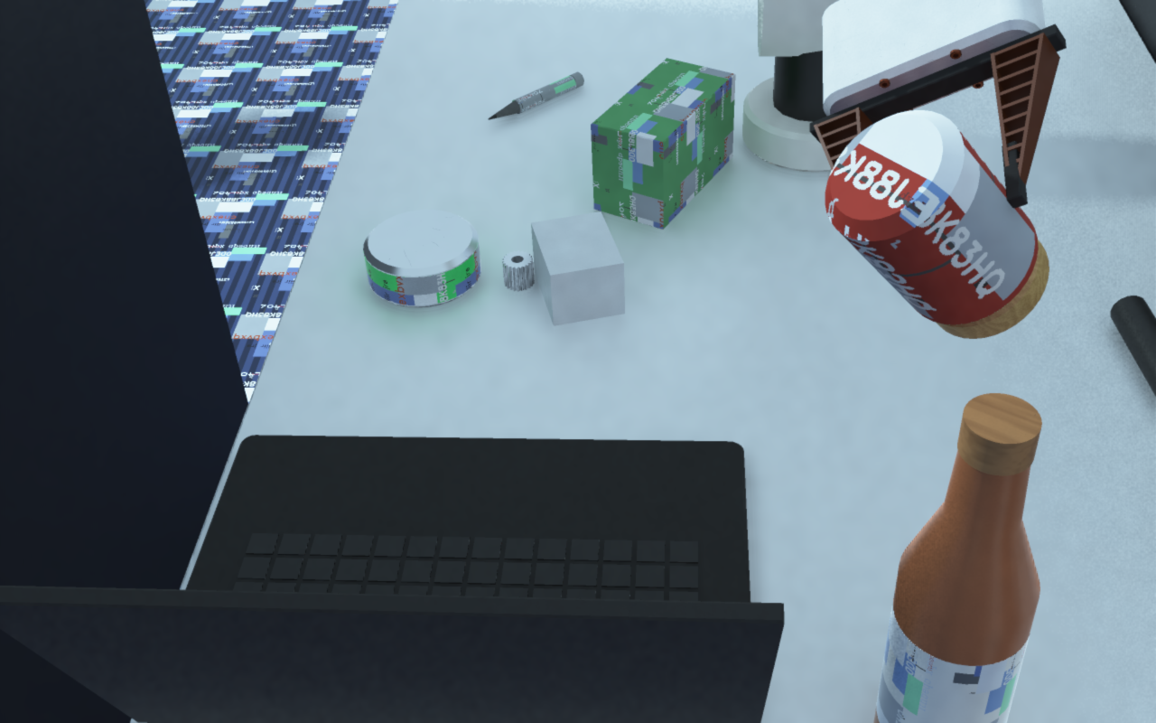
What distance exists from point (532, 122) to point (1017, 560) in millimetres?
732

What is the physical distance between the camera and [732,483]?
32.26 inches

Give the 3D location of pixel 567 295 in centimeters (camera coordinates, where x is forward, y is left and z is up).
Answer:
(95.2, 0.7, 4.7)

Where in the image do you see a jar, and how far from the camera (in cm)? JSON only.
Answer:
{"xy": [937, 224], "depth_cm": 52.1}

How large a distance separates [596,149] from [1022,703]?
20.80 inches

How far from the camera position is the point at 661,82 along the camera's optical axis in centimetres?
107.8

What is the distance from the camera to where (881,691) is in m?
0.641

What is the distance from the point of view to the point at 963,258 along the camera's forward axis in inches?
21.15

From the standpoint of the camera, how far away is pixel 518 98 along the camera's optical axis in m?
1.201

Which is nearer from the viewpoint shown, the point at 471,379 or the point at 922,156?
the point at 922,156

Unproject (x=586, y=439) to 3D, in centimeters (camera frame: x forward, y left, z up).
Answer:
(85.5, -0.5, -4.9)

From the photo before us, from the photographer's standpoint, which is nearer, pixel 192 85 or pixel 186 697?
pixel 186 697

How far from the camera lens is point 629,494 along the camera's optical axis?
0.816 meters

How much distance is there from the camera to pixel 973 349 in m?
0.927

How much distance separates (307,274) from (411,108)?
0.258m

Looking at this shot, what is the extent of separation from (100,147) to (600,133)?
0.606 meters

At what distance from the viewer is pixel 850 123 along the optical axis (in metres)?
0.623

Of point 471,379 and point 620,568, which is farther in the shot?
point 471,379

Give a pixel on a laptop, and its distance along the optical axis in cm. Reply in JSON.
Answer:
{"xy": [440, 547], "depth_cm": 78.9}
